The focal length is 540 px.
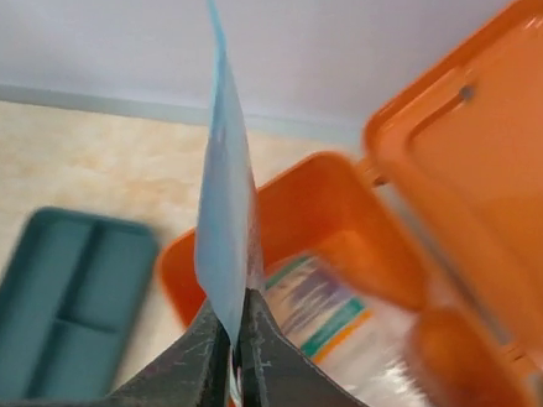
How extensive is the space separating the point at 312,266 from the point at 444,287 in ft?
0.514

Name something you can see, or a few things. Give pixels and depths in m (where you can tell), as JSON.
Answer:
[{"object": "open kit", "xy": [345, 196], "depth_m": 0.411}, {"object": "pouch", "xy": [226, 202]}]

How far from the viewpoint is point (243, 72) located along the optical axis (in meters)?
0.511

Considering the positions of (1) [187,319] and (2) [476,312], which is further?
(1) [187,319]

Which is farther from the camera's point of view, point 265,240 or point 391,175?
point 265,240

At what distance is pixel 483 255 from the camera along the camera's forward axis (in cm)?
32.5

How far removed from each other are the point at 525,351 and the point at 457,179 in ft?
0.378

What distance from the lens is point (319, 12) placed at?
0.415m

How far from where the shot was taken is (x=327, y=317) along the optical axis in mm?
418

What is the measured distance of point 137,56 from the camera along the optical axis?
54.4 cm

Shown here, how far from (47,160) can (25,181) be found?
35 millimetres

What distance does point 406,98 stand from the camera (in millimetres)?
369

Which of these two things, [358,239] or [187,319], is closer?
[187,319]

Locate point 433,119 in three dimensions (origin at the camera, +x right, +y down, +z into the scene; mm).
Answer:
(109, -57, 369)

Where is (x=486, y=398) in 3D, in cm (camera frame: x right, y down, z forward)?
(14.7, 13.4, 36.4)

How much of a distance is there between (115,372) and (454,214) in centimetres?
32.0

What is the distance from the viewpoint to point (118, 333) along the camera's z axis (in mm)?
485

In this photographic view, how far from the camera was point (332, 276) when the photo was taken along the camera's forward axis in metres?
0.446
